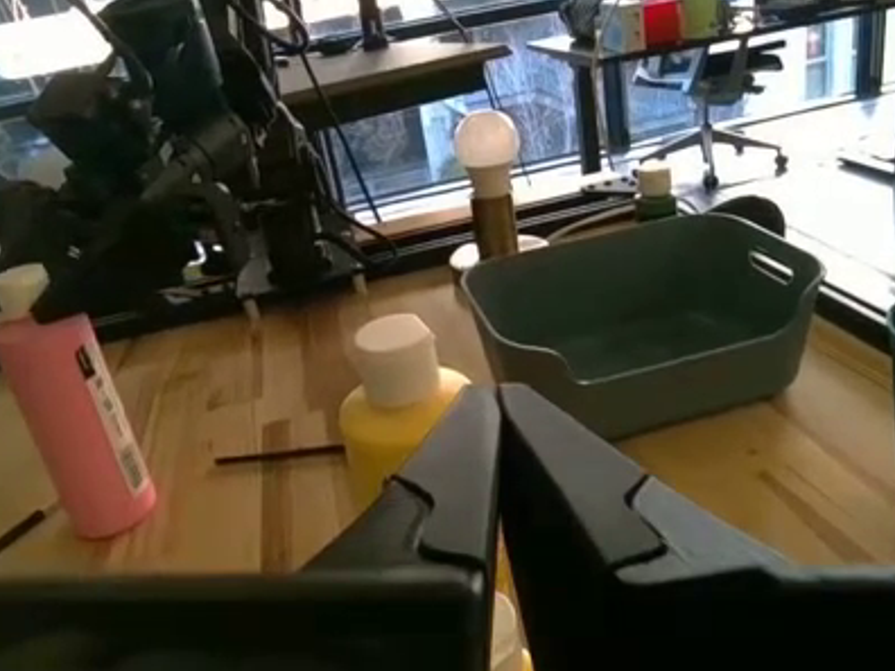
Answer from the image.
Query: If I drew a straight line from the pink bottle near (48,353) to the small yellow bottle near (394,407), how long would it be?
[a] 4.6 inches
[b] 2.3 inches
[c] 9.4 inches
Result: c
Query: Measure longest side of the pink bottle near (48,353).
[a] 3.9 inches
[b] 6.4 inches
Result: b
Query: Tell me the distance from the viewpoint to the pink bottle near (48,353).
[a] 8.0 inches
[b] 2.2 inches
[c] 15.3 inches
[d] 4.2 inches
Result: c
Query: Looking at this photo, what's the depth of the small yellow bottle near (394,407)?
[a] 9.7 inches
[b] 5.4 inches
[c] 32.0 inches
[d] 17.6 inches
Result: a
